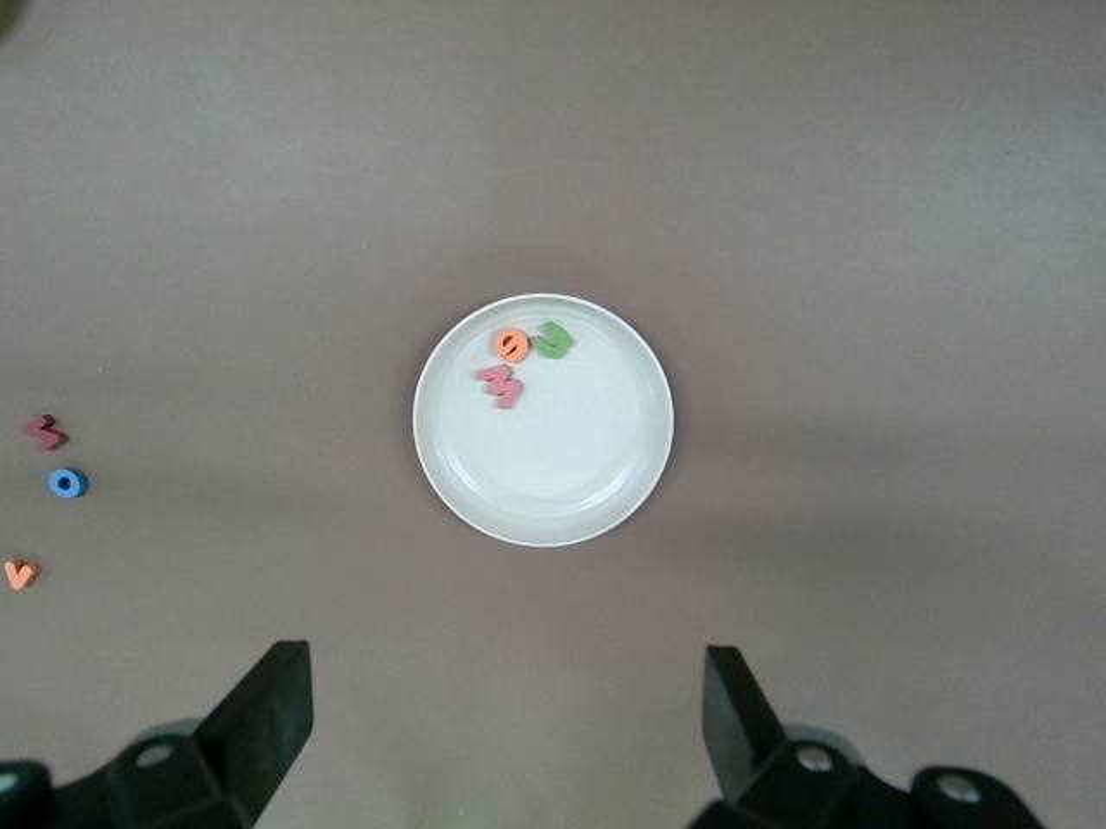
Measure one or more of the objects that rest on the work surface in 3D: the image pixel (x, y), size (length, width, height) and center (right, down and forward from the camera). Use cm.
1. white plate: [586, 439]; [19.5, 19.4, 1.9]; [-0.7, 0.6, 52.6] cm

